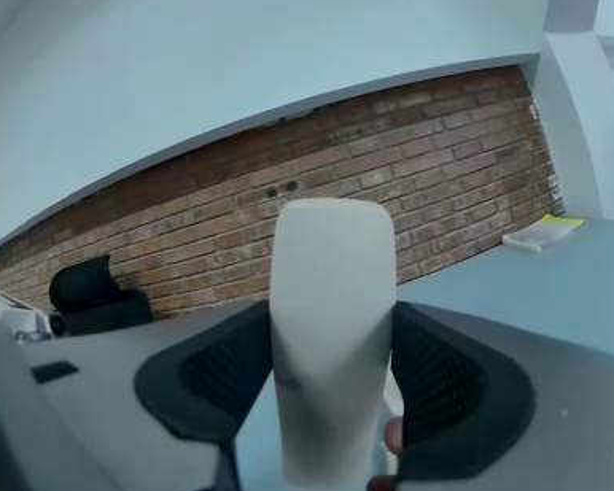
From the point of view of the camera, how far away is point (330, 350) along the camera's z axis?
97 millimetres

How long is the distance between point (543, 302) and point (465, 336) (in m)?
0.615

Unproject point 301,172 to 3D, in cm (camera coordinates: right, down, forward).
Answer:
(-2.2, -24.7, 79.1)

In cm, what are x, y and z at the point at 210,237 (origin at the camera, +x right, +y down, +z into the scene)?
(-35.2, -2.1, 87.1)

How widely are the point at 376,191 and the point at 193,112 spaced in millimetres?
659

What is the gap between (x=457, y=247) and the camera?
0.782m

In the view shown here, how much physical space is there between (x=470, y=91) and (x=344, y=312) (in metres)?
1.018

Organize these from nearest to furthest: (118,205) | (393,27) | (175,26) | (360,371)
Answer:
1. (360,371)
2. (393,27)
3. (175,26)
4. (118,205)

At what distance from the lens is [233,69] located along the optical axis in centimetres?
61.4

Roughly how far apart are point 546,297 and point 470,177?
498mm

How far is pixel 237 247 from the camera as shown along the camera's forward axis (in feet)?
2.839

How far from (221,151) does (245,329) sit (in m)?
0.858

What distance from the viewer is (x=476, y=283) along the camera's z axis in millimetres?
625

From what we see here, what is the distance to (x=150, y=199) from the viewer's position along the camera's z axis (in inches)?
34.39

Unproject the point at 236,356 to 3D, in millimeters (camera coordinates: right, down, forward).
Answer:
(-23, 37, 79)

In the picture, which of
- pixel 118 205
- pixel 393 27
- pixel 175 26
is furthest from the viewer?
pixel 118 205

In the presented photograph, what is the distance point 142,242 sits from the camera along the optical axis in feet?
2.991

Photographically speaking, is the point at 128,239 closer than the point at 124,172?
No

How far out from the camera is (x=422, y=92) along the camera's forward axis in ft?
2.252

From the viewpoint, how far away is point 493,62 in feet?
1.783

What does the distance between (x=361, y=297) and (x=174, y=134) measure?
32.33 inches

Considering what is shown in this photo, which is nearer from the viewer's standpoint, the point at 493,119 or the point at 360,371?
the point at 360,371

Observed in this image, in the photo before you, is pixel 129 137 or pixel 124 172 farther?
pixel 124 172
